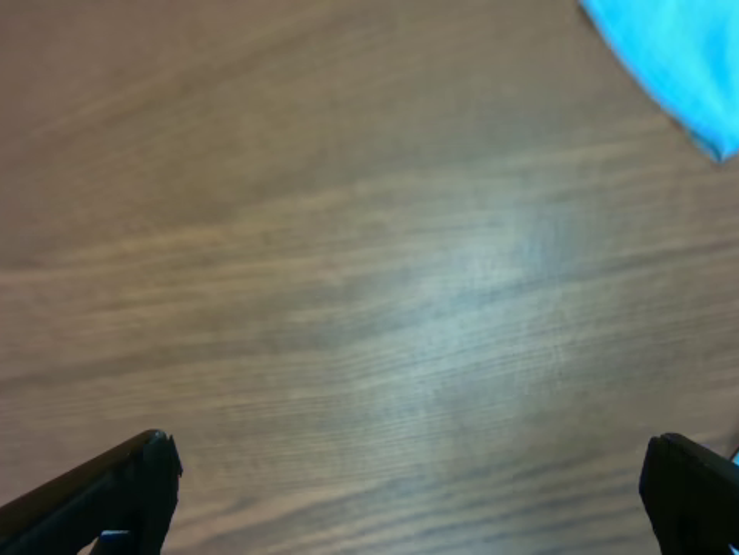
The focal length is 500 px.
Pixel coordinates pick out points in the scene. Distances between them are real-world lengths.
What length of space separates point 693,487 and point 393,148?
245 mm

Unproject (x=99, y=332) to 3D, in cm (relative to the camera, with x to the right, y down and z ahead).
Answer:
(-16.6, 3.4, 32.1)

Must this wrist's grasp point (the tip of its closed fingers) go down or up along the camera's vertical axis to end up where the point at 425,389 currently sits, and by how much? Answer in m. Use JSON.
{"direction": "down", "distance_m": 0.025}

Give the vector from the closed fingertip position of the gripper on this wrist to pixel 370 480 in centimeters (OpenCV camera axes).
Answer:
(-0.7, 7.2, 16.8)

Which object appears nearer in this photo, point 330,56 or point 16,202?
point 330,56

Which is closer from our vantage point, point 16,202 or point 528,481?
point 528,481

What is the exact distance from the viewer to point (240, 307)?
299 millimetres

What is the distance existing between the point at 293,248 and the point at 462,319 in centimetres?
10.7

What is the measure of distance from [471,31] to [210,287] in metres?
0.218

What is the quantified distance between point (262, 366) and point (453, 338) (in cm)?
11.0

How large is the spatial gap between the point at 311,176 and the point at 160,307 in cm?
12.1

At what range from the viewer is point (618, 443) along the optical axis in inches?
9.22

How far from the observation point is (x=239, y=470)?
11.12 inches

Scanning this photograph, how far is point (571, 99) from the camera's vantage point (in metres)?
0.268

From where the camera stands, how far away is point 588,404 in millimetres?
240

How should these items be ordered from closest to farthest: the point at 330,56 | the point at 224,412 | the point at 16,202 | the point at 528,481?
the point at 528,481
the point at 224,412
the point at 330,56
the point at 16,202

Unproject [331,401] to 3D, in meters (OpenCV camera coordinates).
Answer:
(-0.020, 0.068, 0.275)

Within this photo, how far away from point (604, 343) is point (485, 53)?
0.581 ft

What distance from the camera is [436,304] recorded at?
26.9cm

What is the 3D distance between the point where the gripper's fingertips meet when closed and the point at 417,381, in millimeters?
172

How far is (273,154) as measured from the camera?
31.1 centimetres

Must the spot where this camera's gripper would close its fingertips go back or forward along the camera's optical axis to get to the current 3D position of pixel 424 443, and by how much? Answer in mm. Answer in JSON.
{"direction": "forward", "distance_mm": 164}

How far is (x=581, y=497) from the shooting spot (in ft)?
0.769

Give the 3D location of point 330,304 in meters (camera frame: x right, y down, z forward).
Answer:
(-0.021, 0.015, 0.285)

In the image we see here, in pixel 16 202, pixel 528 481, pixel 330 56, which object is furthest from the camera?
pixel 16 202

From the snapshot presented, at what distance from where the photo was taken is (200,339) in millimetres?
302

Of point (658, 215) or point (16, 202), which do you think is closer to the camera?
point (658, 215)
